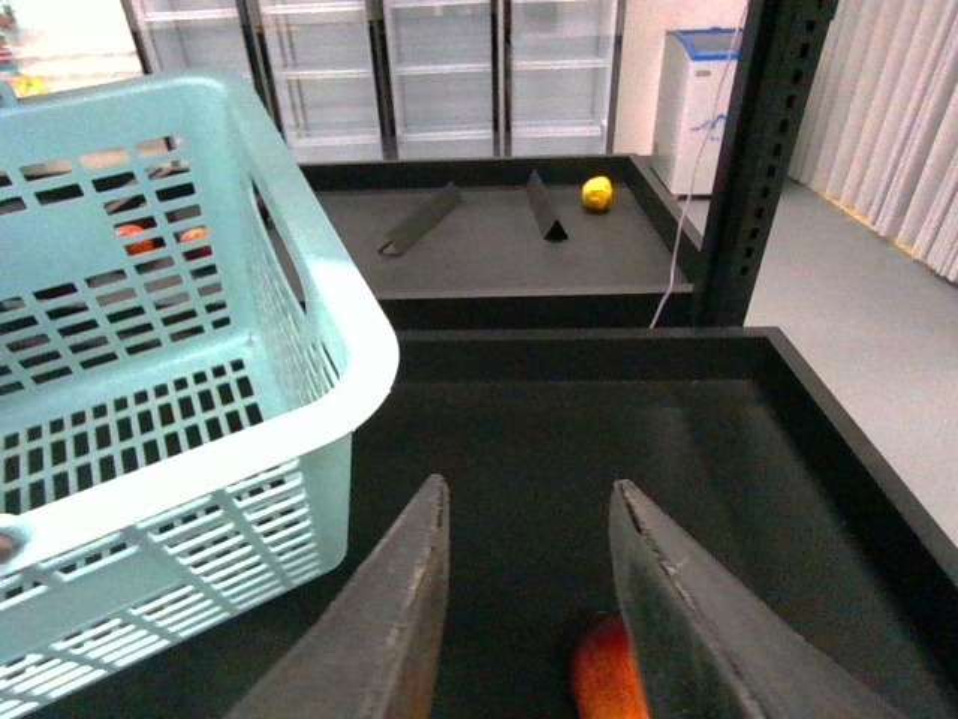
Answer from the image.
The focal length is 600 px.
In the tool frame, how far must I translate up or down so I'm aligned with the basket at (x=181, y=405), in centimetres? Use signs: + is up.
-16.2
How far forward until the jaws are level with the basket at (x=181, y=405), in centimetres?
27.0
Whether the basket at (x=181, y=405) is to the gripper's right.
No
